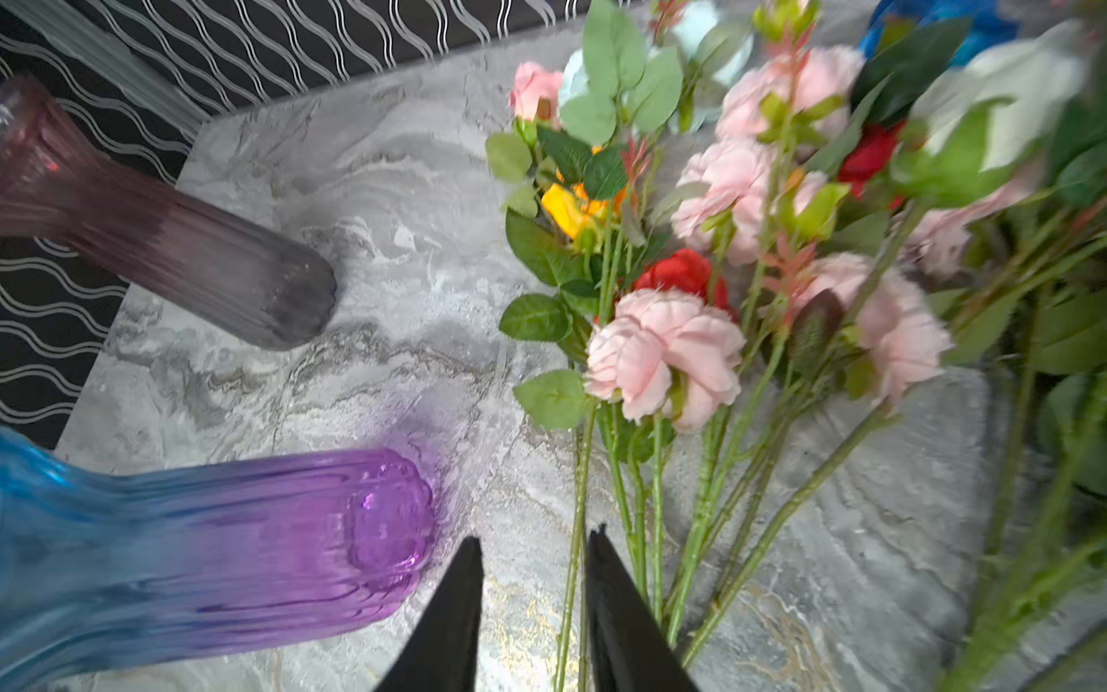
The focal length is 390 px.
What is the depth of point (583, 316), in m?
0.257
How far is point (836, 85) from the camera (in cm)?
21.5
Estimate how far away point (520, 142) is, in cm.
32.9
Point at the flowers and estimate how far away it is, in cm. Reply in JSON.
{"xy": [665, 353], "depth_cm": 18.5}
